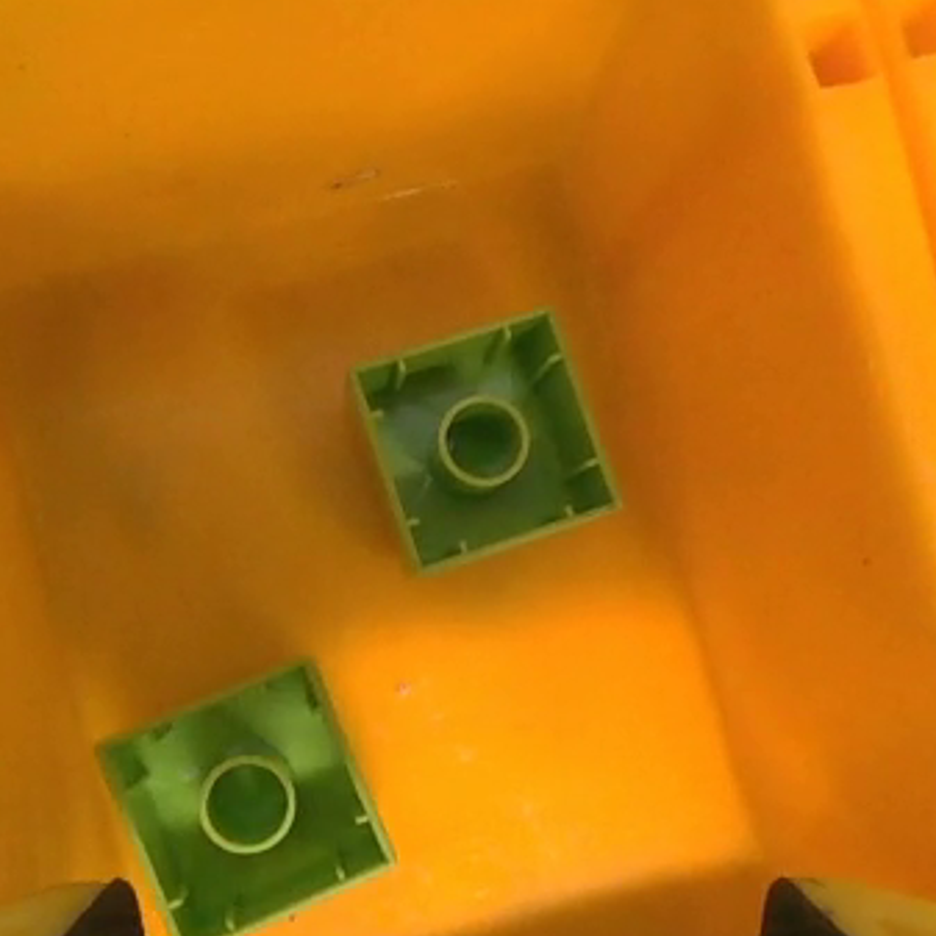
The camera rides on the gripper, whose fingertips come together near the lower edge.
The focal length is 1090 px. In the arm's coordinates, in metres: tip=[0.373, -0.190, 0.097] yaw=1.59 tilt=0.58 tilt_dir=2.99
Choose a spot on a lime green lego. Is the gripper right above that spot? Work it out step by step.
Lime green lego: at (245, 804)
Going straight down, the gripper lands at: (396, 813)
Gap right in the image ≈ -0.022 m
Gap up in the image ≈ 0.004 m
Image right, in the arm's axes = (cos(yaw), sin(yaw)) = (cos(1.59), sin(1.59)) = (-0.019, 1.000)
Image up, in the arm's axes = (-sin(yaw), cos(yaw)) = (-1.000, -0.019)
Move = gap right × image right + gap up × image up = -0.022 × (-0.019, 1.000) + 0.004 × (-1.000, -0.019) = (-0.004, -0.022) m
Goal = tip + move = (0.373, -0.190) + (-0.004, -0.022) = (0.369, -0.212) m
Length of the move = √((-0.004)² + (-0.022)²) = 0.022 m
Lined up (within 0.02 m)? 0.022 ≥ 0.02, so no
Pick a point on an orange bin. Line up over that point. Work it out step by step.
Orange bin: at (37, 198)
Going straight down, the gripper lands at: (396, 813)
Gap right in the image ≈ -0.048 m
Gap up in the image ≈ 0.087 m
Image right, in the arm's axes = (cos(yaw), sin(yaw)) = (cos(1.59), sin(1.59)) = (-0.019, 1.000)
Image up, in the arm's axes = (-sin(yaw), cos(yaw)) = (-1.000, -0.019)
Move = gap right × image right + gap up × image up = -0.048 × (-0.019, 1.000) + 0.087 × (-1.000, -0.019) = (-0.086, -0.050) m
Goal = tip + move = (0.373, -0.190) + (-0.086, -0.050) = (0.287, -0.240) m
Length of the move = √((-0.086)² + (-0.050)²) = 0.099 m
Lined up before moving (within 0.02 m)? 0.099 ≥ 0.02, so no
